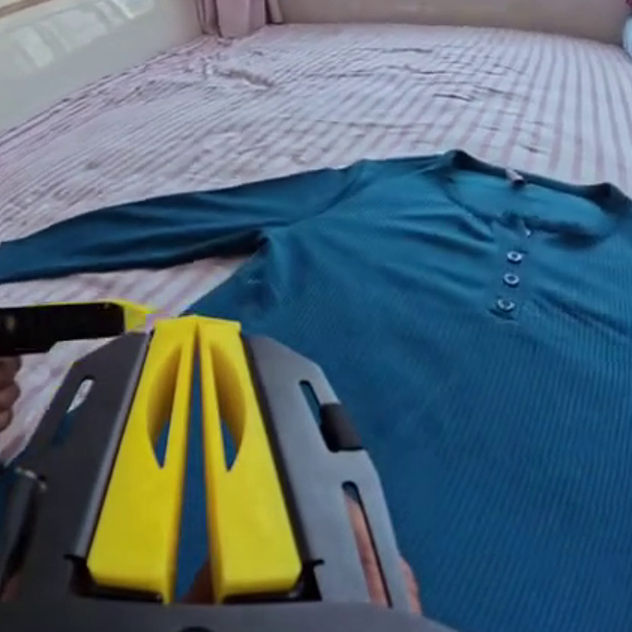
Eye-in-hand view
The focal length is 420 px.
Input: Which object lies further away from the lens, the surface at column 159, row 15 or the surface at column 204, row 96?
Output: surface at column 159, row 15
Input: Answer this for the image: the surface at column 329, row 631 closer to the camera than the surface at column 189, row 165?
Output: Yep.
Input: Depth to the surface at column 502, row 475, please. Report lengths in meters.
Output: 0.372
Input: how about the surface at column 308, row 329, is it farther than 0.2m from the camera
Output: Yep.
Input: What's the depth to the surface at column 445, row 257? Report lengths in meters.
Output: 0.598
